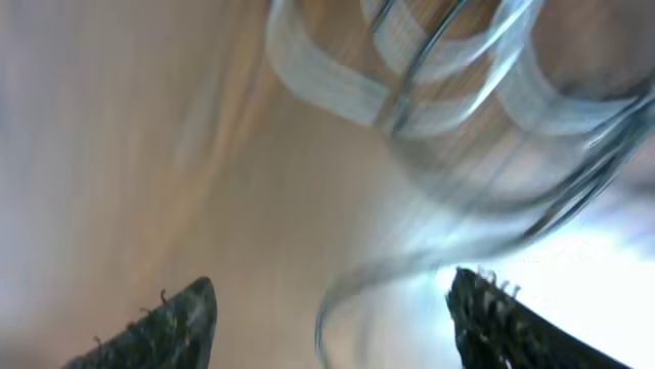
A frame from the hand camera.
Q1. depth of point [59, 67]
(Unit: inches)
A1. Depth: 12.7 inches.

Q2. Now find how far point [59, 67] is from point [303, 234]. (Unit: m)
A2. I get 0.291 metres.

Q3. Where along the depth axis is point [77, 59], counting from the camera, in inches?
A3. Estimated at 12.3 inches.

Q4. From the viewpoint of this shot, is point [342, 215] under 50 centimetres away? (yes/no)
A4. yes

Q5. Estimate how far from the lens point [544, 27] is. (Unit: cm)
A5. It's 18.5 centimetres away.

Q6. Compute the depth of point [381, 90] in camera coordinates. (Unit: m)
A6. Point [381, 90] sits about 0.225 metres away.

